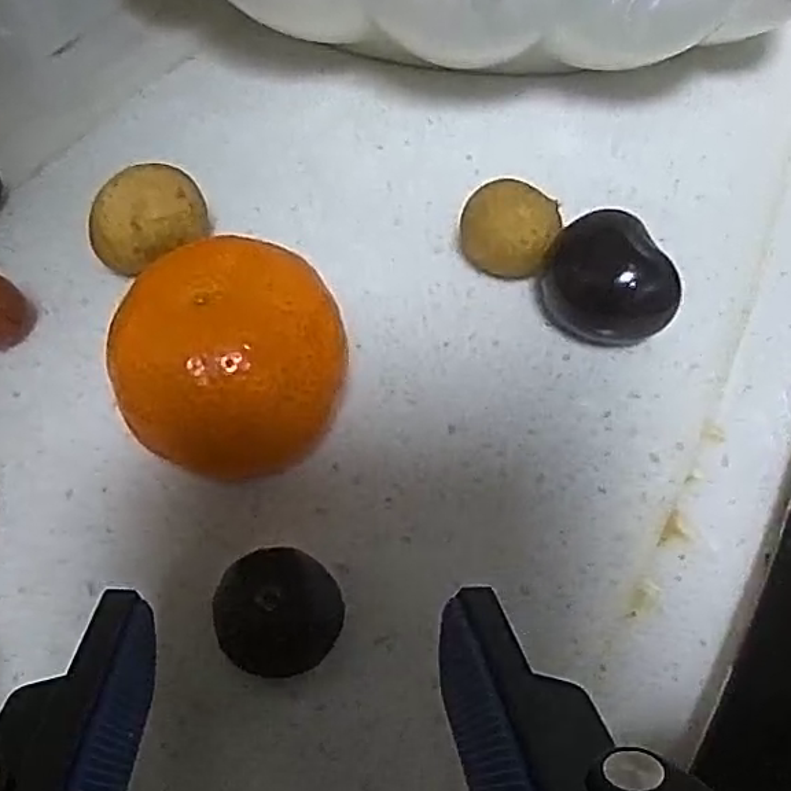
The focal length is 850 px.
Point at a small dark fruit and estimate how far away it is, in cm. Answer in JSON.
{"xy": [279, 613], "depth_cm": 13.3}
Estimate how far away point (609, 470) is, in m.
0.16
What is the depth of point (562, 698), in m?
0.09
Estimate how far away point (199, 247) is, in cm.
15.6
